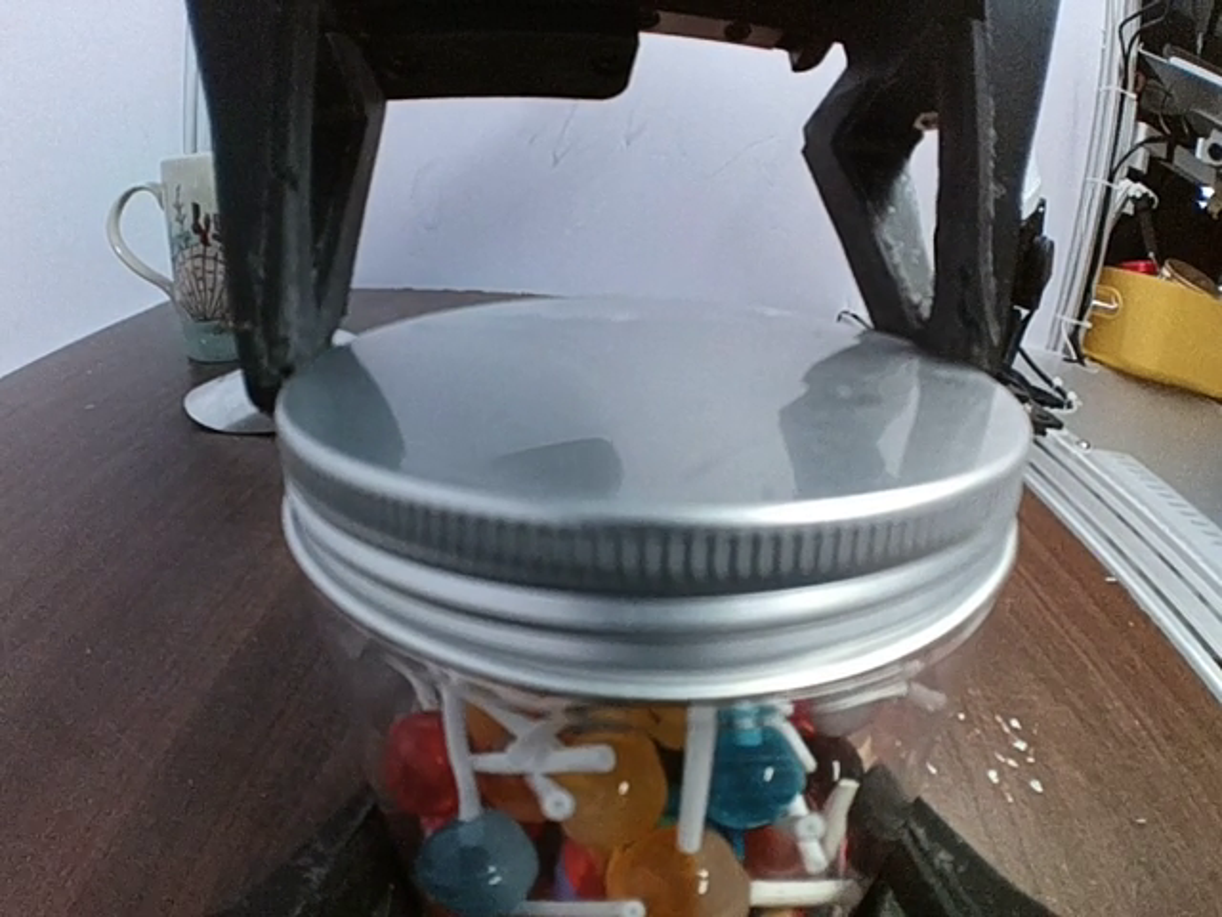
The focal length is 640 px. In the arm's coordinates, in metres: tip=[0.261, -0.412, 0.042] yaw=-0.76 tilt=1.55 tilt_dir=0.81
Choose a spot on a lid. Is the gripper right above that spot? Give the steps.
Lid: pixel (604, 539)
Going straight down, the gripper lands at: (633, 811)
Offset right in the image ≈ -0.006 m
Offset up in the image ≈ -0.028 m (measured parallel to the ground, though from here the point appears above the landing spot)
Image right, in the arm's axes = (cos(yaw), sin(yaw)) = (cos(-0.76), sin(-0.76)) = (0.725, -0.689)
Image up, in the arm's axes = (-sin(yaw), cos(yaw)) = (0.689, 0.725)
Move = offset right × image right + offset up × image up = -0.006 × (0.725, -0.689) + (-0.028) × (0.689, 0.725) = (-0.024, -0.016) m
Target = tip + move = (0.261, -0.412) + (-0.024, -0.016) = (0.237, -0.428) m
Distance to move = √((-0.024)² + (-0.016)²) = 0.029 m
Lined up (within 0.02 m)? 0.029 ≥ 0.02, so no
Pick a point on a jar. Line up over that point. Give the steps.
Jar: pixel (655, 564)
Going straight down, the gripper lands at: (633, 811)
Offset right in the image ≈ -0.004 m
Offset up in the image ≈ -0.030 m (measured parallel to the ground, though from here the point appears above the landing spot)
Image right, in the arm's axes = (cos(yaw), sin(yaw)) = (cos(-0.76), sin(-0.76)) = (0.725, -0.689)
Image up, in the arm's axes = (-sin(yaw), cos(yaw)) = (0.689, 0.725)
Move = offset right × image right + offset up × image up = -0.004 × (0.725, -0.689) + (-0.030) × (0.689, 0.725) = (-0.024, -0.019) m
Target = tip + move = (0.261, -0.412) + (-0.024, -0.019) = (0.237, -0.431) m
Distance to move = √((-0.024)² + (-0.019)²) = 0.031 m
Already lined up (within 0.02 m)? 0.031 ≥ 0.02, so no
